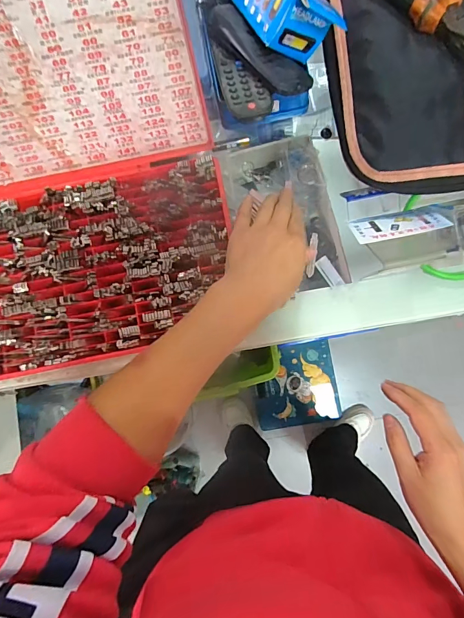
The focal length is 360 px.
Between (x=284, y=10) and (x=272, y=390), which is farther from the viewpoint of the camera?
(x=272, y=390)

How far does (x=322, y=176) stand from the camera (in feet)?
2.082

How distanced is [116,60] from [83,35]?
32 mm

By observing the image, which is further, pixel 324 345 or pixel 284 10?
pixel 324 345

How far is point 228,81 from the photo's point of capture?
0.363 metres

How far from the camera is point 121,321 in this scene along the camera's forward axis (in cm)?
37.3

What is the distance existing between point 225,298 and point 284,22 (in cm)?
25.8

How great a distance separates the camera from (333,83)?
371 mm

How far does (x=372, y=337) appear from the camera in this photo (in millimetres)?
1248

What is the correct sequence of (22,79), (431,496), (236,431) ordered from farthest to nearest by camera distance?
1. (236,431)
2. (22,79)
3. (431,496)

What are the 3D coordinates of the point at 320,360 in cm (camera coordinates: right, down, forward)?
(30.2, 17.5, 120.4)

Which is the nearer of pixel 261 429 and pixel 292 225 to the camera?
pixel 292 225

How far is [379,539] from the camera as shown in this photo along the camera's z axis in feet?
1.111

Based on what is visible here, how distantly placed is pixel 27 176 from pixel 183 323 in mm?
261

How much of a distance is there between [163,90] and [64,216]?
159 mm

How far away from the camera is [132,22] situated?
33.1 centimetres

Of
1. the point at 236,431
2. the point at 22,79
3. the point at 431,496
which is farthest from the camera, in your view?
the point at 236,431

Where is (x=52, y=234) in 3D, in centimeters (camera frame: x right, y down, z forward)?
(-18.0, -7.5, 38.0)

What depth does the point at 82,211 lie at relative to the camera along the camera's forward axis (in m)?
0.377

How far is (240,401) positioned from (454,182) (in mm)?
1003

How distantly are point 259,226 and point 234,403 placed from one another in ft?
3.095

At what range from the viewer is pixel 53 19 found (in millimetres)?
328

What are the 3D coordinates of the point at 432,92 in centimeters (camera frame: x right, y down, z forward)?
(19.7, -21.2, 34.2)
